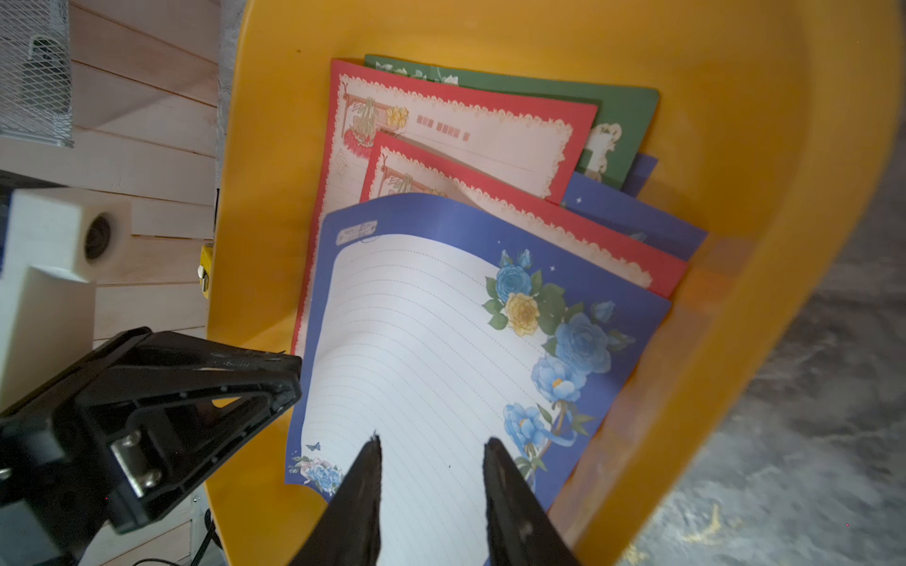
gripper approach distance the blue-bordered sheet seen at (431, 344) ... 73 mm
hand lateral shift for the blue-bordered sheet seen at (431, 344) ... Left: 3 mm
